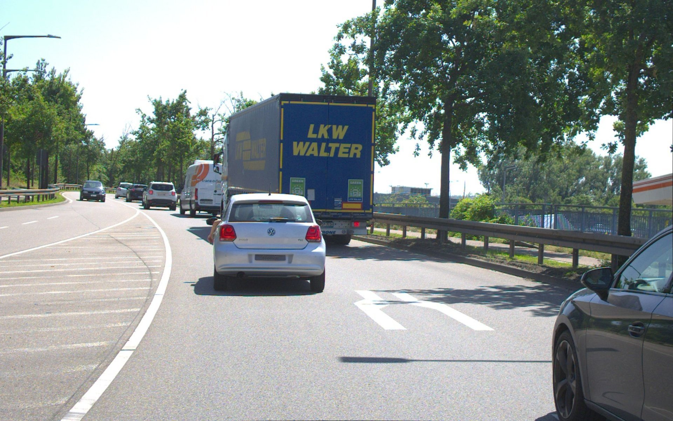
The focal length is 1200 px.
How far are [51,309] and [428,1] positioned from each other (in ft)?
65.3

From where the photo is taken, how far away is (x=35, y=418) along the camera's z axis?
7899mm

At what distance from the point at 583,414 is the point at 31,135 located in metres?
63.0

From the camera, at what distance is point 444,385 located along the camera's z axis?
31.4 ft

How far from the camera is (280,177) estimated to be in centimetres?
3309

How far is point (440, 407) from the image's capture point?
28.5 ft

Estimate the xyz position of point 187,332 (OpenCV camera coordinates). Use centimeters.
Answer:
(-154, 131, 1259)

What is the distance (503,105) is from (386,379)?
828 inches

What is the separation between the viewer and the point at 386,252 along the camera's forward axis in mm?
30195

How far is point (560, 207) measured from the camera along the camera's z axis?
34092mm

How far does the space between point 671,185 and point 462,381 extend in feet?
115

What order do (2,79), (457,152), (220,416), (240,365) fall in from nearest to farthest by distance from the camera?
1. (220,416)
2. (240,365)
3. (457,152)
4. (2,79)

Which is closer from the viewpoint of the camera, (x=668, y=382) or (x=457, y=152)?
(x=668, y=382)

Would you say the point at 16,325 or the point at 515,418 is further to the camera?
the point at 16,325

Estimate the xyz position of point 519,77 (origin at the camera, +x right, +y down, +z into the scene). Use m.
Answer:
(4.61, -3.18, 29.86)

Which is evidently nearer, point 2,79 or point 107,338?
point 107,338

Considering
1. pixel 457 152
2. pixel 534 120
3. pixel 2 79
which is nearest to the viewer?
pixel 534 120

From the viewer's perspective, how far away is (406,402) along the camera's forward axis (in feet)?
28.7

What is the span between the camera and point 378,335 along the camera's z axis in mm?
12707

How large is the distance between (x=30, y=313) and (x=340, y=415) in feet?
23.3

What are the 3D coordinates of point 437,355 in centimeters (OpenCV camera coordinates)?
(98, 140, 1132)

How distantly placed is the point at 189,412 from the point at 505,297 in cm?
1018

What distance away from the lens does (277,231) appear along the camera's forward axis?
17.1m
